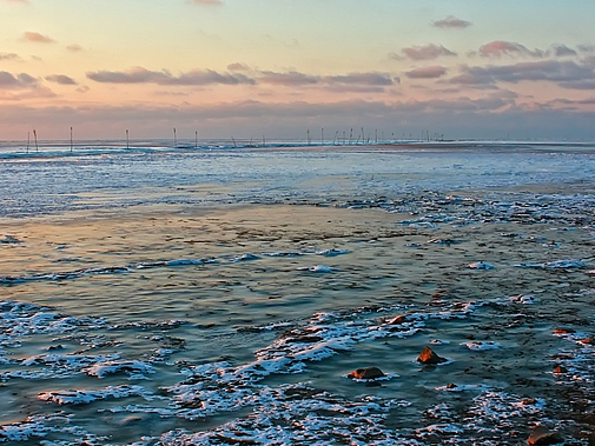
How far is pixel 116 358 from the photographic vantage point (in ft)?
28.0

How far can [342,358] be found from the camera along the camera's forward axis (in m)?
8.56

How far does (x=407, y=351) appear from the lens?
8816 millimetres

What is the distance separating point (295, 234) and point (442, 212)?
25.1 ft

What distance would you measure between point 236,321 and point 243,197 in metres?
22.9

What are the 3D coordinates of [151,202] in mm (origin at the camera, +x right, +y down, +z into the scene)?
(-5823, -798, 29784)

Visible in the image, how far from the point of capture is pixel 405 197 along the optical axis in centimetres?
3260

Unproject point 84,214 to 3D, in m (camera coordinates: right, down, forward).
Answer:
(-7.04, -0.27, 24.70)

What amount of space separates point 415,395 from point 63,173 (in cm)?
5063

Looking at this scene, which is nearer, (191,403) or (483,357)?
(191,403)

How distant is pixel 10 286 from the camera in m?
12.6

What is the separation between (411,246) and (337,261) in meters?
2.80

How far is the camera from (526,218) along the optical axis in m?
23.5

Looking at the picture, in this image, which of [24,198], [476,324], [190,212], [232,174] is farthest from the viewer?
[232,174]

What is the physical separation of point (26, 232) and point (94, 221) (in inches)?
115

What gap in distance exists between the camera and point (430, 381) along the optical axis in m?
7.67

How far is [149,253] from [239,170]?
45.2 m

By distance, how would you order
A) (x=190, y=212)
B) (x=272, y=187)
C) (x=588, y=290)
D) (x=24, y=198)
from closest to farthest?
(x=588, y=290), (x=190, y=212), (x=24, y=198), (x=272, y=187)

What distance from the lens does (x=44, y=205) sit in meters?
28.1

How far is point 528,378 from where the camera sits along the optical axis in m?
7.72

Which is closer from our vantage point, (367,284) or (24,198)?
(367,284)

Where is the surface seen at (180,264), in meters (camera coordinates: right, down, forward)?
(-2.33, 0.83, 14.95)

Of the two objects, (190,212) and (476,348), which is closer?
(476,348)
